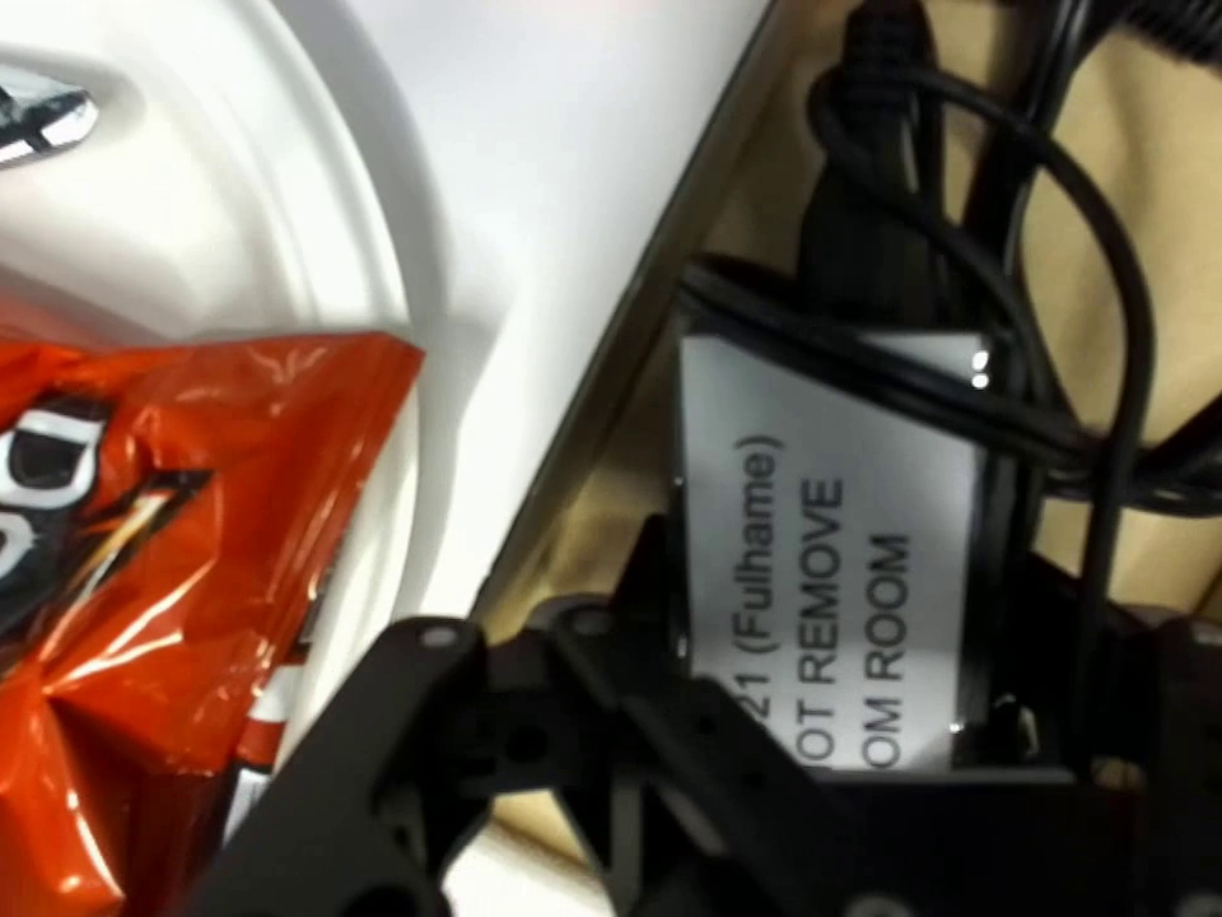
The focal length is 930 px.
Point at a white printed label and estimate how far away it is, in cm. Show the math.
Position in the image: (828, 485)
Edge pixels: (688, 554), (969, 554)
Apparent span = 969 - 688 = 281 px
Physical span ≈ 4.1 cm
Distance from the camera = focal length · physical span / apparent span = 930 · 4.1 / 281 = 13.6 cm
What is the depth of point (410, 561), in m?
0.185
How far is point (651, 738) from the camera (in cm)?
9.6
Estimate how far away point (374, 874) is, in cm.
8.2
